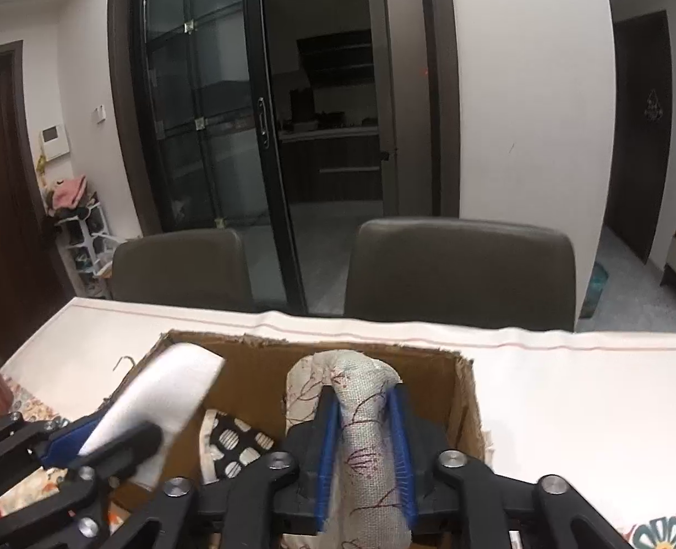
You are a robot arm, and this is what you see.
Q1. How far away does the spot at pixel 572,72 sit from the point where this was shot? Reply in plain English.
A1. 79 cm or so.

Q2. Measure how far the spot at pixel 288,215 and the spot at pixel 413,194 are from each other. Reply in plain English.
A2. They're about 56 cm apart.

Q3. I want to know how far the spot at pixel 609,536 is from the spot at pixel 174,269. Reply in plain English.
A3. About 70 cm.

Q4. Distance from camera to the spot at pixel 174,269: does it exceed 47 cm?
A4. yes

